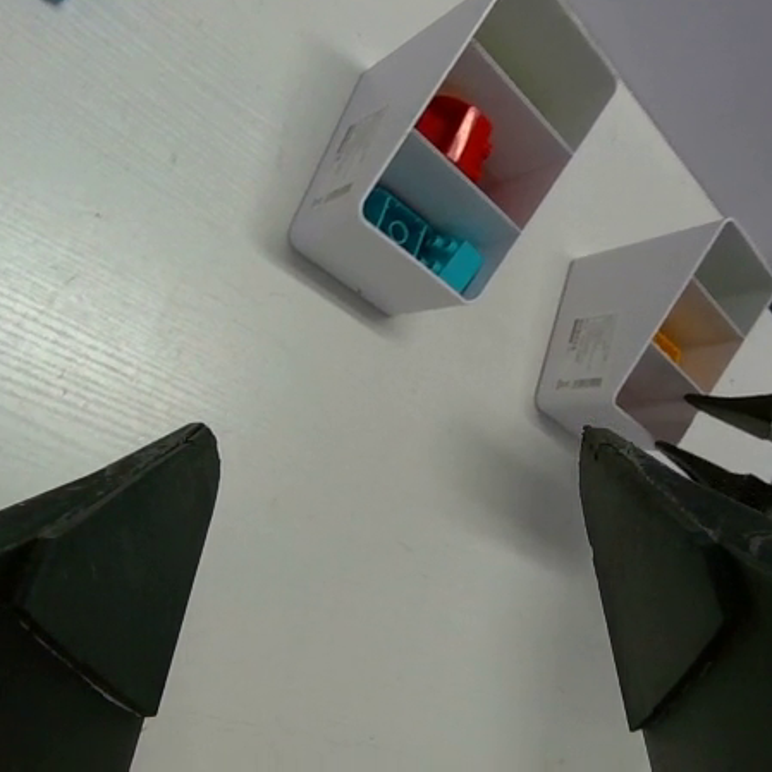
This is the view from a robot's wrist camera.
viewer distance to the label seen at (588, 349): 51 cm
L/R of the label seen at (588, 349) w.r.t. gripper: right
